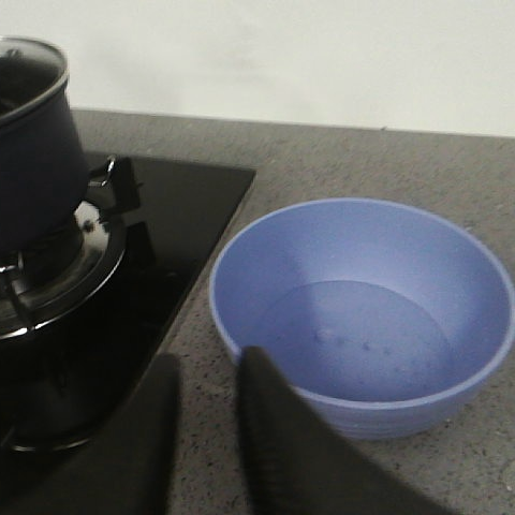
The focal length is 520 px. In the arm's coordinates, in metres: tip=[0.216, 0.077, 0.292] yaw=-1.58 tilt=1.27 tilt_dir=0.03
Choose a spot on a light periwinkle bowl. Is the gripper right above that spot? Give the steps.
Light periwinkle bowl: at (384, 311)
Going straight down, the gripper lands: below the image
Offset right in the image ≈ 0.090 m
Offset up in the image ≈ 0.155 m
Image right, in the arm's axes = (cos(yaw), sin(yaw)) = (cos(-1.58), sin(-1.58)) = (-0.009, -1.000)
Image up, in the arm's axes = (-sin(yaw), cos(yaw)) = (1.000, -0.009)
Move = offset right × image right + offset up × image up = 0.090 × (-0.009, -1.000) + 0.155 × (1.000, -0.009) = (0.154, -0.091) m
New position = tip + move = (0.216, 0.077) + (0.154, -0.091) = (0.370, -0.014) m
Distance to move = √(0.154² + (-0.091)²) = 0.179 m
Lined up (within 0.02 m)? 0.179 ≥ 0.02, so no
